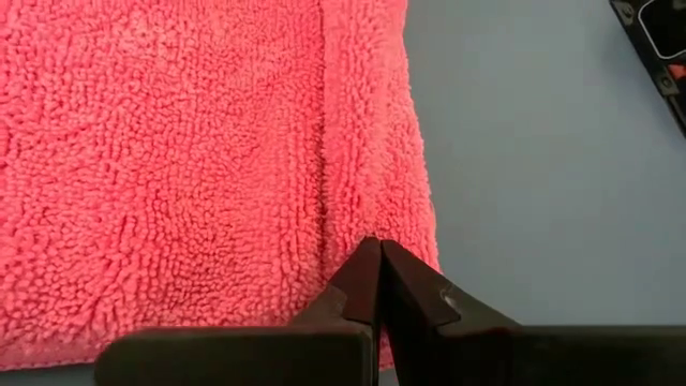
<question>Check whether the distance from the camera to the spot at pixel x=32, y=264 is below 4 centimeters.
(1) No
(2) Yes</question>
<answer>1</answer>
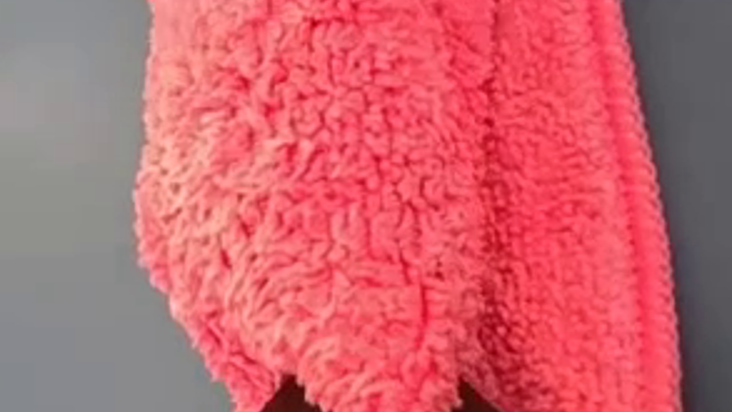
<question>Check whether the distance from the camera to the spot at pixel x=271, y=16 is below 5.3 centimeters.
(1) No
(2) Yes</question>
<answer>1</answer>
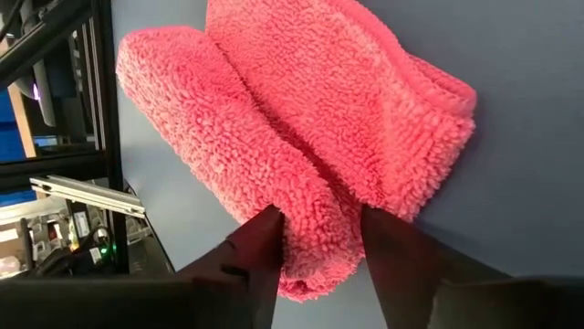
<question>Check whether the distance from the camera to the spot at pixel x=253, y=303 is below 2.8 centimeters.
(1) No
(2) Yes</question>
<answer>1</answer>
